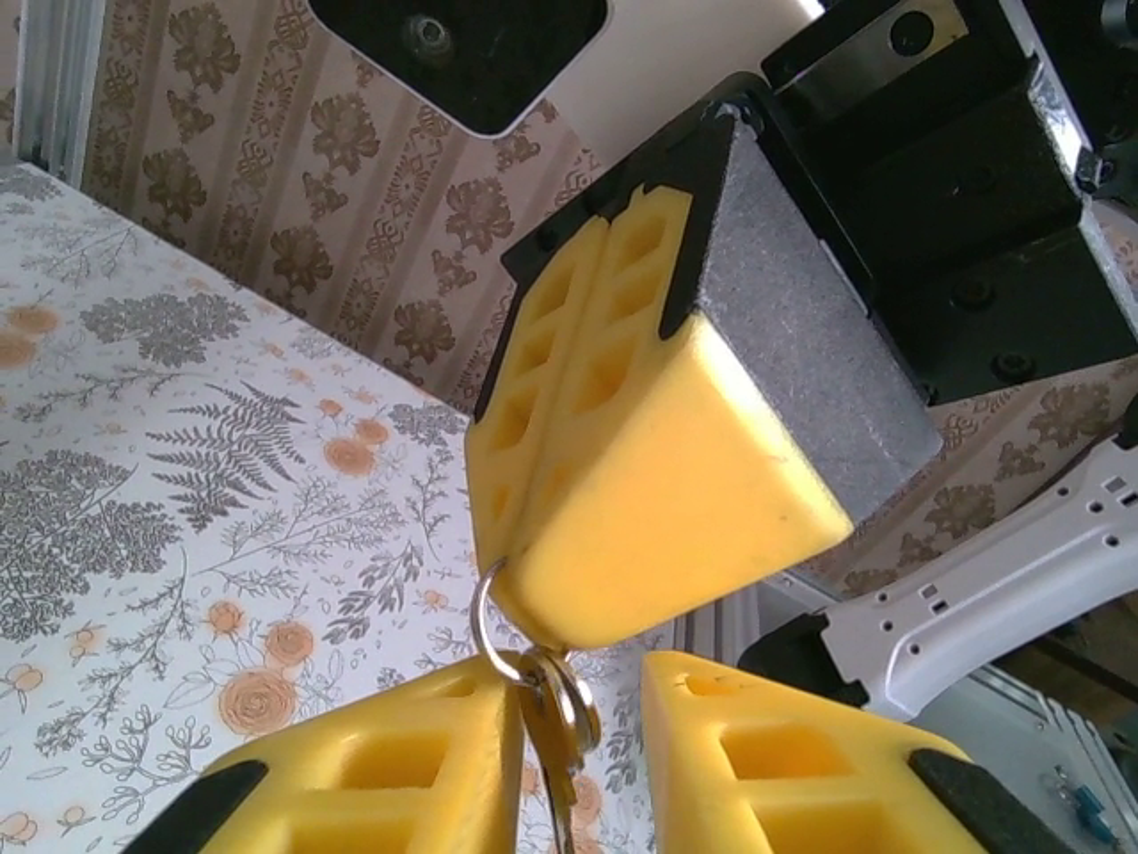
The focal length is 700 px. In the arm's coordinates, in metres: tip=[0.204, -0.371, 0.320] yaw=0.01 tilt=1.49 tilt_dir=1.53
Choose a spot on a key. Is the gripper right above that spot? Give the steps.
Key: pixel (559, 710)
Going straight down, the gripper lands at: (579, 685)
Gap right in the picture ~ -0.006 m
Gap up in the picture ~ -0.009 m
Picture right, in the arm's axes = (cos(yaw), sin(yaw)) = (cos(0.01), sin(0.01)) = (1.000, 0.010)
Picture up, in the arm's axes = (-sin(yaw), cos(yaw)) = (-0.010, 1.000)
Move = gap right * picture right + gap up * picture up = -0.006 * (1.000, 0.010) + (-0.009) * (-0.010, 1.000) = (-0.006, -0.009) m
Target = tip + move = (0.204, -0.371) + (-0.006, -0.009) = (0.198, -0.380) m
Length of the move = sqrt((-0.006)**2 + (-0.009)**2) = 0.011 m
Lined up (within 0.02 m)? 0.011 < 0.02, so yes
